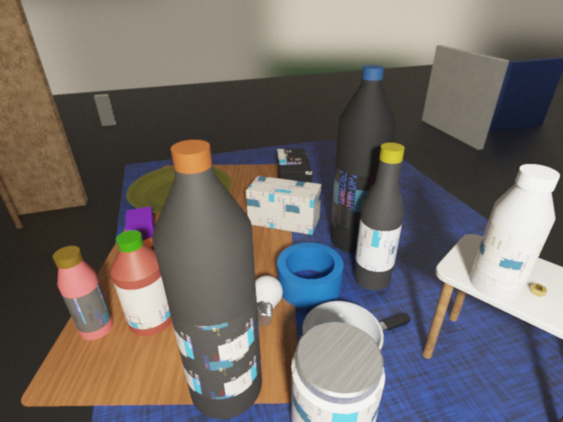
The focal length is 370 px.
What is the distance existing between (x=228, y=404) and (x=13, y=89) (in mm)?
2051

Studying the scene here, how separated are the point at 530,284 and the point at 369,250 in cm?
20.7

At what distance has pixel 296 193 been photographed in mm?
695

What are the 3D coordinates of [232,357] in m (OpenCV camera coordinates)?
(-0.049, 0.146, 0.369)

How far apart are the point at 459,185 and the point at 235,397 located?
233.2cm

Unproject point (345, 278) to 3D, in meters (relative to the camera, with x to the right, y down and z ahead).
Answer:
(0.105, 0.112, 0.613)

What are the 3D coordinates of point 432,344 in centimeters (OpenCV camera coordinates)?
(19.1, 16.9, 46.9)

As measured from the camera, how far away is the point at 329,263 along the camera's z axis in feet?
1.966

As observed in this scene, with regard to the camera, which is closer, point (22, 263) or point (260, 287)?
point (260, 287)

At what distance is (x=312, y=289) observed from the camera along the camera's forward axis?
1.758 feet

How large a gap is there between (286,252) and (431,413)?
29.0 centimetres

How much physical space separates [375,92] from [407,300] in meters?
0.317

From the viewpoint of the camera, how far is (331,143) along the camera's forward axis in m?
1.112

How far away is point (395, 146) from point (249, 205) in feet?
1.069

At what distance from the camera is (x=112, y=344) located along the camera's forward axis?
0.507 meters

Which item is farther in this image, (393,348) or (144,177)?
(144,177)

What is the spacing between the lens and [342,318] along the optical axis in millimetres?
529

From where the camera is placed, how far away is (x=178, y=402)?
1.434ft

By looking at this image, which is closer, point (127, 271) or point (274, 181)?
point (127, 271)

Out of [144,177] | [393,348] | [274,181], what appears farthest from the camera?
[144,177]

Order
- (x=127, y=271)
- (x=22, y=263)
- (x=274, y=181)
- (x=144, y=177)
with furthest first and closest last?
(x=22, y=263), (x=144, y=177), (x=274, y=181), (x=127, y=271)

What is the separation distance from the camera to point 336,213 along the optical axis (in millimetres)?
651

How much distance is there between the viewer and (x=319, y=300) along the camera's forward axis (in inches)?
21.64
